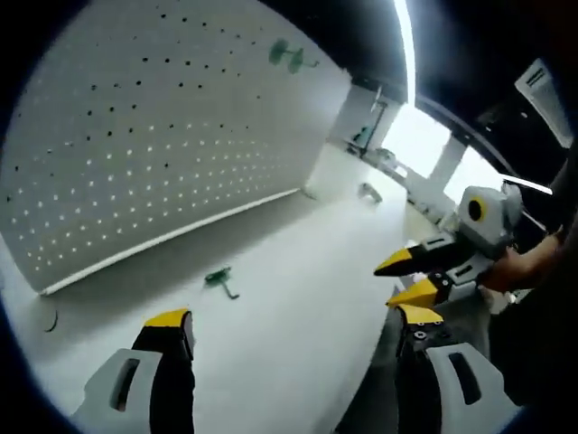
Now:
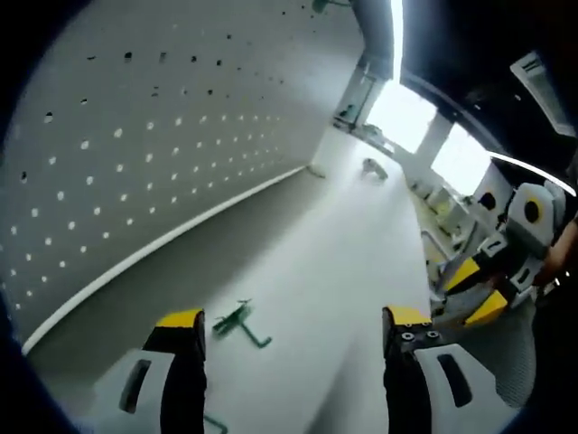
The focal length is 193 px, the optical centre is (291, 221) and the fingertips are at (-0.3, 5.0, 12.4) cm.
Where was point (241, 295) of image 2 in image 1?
[224, 265]
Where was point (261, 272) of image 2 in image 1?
[243, 257]
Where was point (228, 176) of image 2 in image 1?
[226, 195]
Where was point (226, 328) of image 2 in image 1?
[212, 285]
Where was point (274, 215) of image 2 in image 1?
[263, 225]
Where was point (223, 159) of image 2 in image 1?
[218, 182]
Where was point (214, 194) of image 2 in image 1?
[210, 208]
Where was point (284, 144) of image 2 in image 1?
[275, 171]
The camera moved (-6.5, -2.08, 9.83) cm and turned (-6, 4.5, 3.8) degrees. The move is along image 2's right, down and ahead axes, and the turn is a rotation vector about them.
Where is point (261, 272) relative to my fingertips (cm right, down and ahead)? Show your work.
In image 1: (243, 257)
Lens distortion: small
Corrected for the turn = (243, 257) rotated by (6, -4.5, -3.8) degrees = (229, 241)
Shift in x = 229 − 261 = -32 px
Pixels from centre = 229 − 291 = -62 px
Depth = (focal length × move right − pixels from centre × move ahead) / shift = (193 × (-6.5) − (-62) × 9.83) / (-32) = (-1254.5 − (-609.46)) / (-32) = -645.04 / (-32) = 20.2 cm
Right of the camera ≈ -3.3 cm
Down from the camera ≈ 5.6 cm
From the fingertips = (right, down, depth) − fingertips = (-3.3, 5.6, 20.2) − (-0.3, 5.0, 12.4) = (-3.0, 0.6, 7.8) cm
Is that point where the fingertips would close? no
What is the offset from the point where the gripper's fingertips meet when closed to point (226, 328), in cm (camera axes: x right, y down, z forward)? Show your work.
In image 1: (212, 285)
Lens distortion: too large to triangulate
Depth ≈ 13.8 cm
Right of the camera ≈ -5.6 cm
Down from the camera ≈ 9.1 cm
From the fingertips = (right, down, depth) − fingertips = (-5.6, 9.1, 13.8) − (-0.3, 5.0, 12.4) = (-5.3, 4.1, 1.4) cm
Is that point where the fingertips would close? no
